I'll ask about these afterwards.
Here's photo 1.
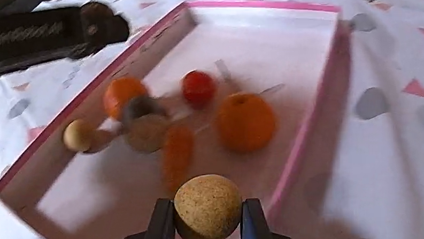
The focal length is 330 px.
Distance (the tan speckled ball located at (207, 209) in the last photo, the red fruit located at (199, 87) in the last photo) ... 0.157m
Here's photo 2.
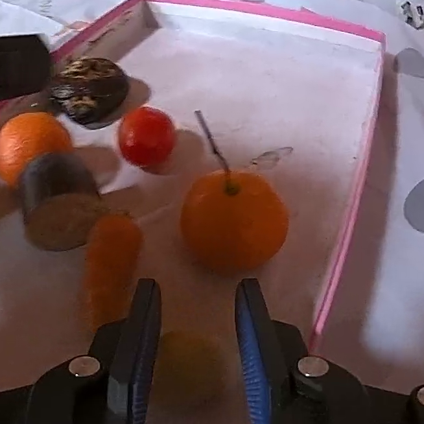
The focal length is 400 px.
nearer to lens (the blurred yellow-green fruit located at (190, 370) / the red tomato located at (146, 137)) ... the blurred yellow-green fruit
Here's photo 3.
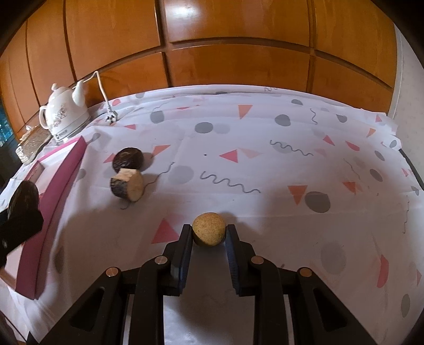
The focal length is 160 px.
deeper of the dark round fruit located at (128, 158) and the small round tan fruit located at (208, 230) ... the dark round fruit
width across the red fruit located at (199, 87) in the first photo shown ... 0.030m
